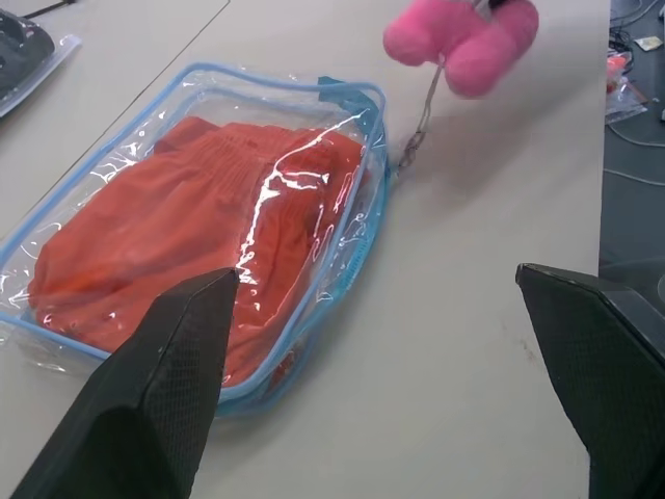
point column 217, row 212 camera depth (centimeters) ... 26.2
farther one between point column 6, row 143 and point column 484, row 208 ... point column 6, row 143
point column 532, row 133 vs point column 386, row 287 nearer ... point column 386, row 287
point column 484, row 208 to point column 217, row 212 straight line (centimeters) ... 17.7
